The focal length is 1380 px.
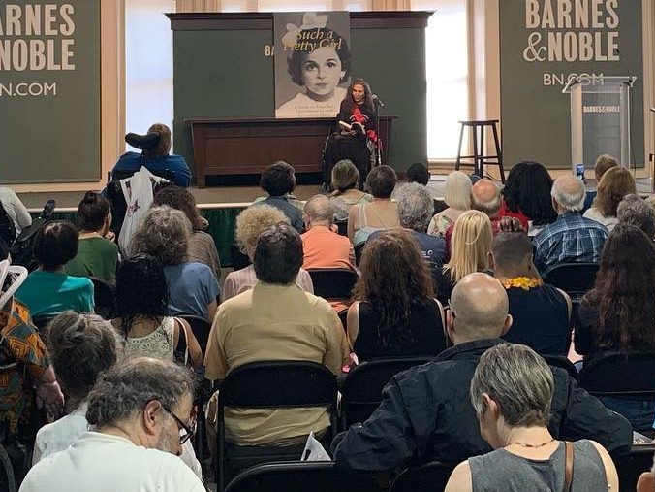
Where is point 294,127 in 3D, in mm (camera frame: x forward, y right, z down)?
(13568, -330, -1162)

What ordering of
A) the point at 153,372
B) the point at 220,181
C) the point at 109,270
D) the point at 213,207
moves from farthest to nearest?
the point at 220,181, the point at 213,207, the point at 109,270, the point at 153,372

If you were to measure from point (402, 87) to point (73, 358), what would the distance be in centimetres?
1141

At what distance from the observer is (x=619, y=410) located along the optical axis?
436cm

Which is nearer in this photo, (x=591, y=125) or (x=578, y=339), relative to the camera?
(x=578, y=339)

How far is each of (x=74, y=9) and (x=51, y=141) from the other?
141cm

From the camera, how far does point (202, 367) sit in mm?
5145

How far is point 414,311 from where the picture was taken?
475 centimetres

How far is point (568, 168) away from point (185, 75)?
4.27 m

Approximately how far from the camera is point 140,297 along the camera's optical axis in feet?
14.8

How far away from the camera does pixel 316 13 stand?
1405 cm

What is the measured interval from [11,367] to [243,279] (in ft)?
5.30

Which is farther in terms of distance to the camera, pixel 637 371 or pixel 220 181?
pixel 220 181

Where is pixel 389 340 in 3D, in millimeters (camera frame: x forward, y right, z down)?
(4724, 213, 321)

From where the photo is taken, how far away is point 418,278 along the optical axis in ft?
15.6

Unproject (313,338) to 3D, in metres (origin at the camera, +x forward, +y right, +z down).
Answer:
(4.53, -0.05, 0.30)

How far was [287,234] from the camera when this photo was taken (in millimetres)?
4569

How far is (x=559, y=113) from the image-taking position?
49.6ft

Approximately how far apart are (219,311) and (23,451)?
2.58 ft

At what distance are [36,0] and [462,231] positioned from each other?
32.3ft

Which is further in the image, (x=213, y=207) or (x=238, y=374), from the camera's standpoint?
(x=213, y=207)

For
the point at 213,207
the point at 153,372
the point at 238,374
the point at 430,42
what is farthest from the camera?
the point at 430,42

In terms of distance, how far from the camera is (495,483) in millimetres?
2699
